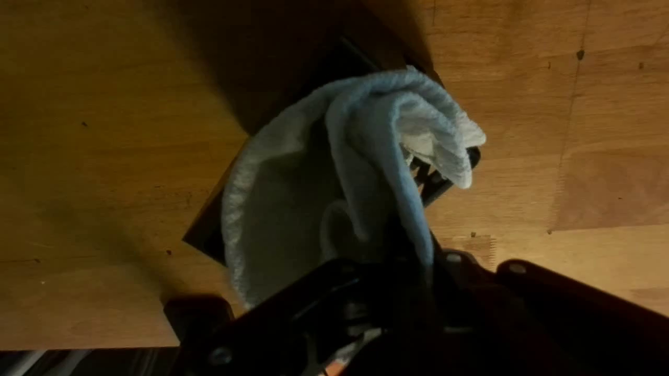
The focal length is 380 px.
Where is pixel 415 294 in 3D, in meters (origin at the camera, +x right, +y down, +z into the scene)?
(0.021, 0.027, 0.100)

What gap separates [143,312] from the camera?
0.44 m

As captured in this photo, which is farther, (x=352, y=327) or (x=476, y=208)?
(x=476, y=208)

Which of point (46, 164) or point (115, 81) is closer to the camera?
point (115, 81)

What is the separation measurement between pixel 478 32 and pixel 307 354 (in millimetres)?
241

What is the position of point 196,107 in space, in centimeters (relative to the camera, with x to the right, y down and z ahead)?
(-11.1, -6.6, 30.4)

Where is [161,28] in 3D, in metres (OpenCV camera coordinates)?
(-0.124, -0.116, 0.274)

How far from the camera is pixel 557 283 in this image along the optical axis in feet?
0.37

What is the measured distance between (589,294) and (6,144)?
433 millimetres

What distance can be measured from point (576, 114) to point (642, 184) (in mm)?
89

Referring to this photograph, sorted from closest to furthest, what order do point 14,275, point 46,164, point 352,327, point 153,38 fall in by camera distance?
point 352,327 < point 153,38 < point 46,164 < point 14,275

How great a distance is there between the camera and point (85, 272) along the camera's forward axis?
0.42 meters

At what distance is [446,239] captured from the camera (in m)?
0.35

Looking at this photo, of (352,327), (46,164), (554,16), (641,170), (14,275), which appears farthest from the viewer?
(14,275)

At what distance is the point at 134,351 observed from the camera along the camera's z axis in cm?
97.7

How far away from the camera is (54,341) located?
49.2 cm

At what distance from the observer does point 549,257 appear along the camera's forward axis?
1.169ft

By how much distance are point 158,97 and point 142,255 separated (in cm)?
17.9

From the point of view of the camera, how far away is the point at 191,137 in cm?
31.9

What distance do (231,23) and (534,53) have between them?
211 millimetres

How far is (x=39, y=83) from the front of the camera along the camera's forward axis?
304mm

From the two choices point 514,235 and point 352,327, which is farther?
point 514,235

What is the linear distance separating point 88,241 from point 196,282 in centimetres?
11.5
